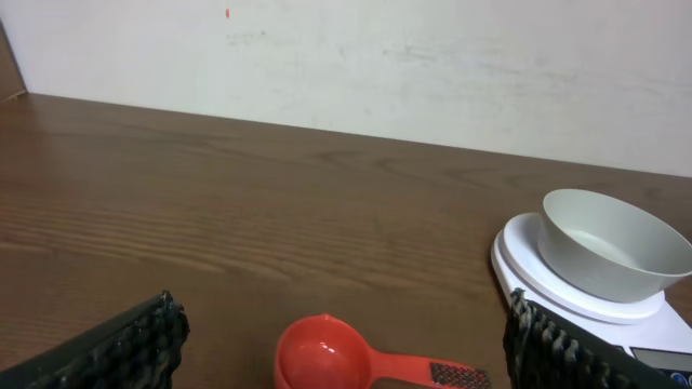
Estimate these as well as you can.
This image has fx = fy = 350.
1. To slide the scale at (640, 325) to the horizontal centre of the photo, which way should it move, left or right?
Left.
2. Tapping the bowl at (611, 249) on its right edge sends it which way, toward the centre or away from the centre of the image?
Toward the centre.
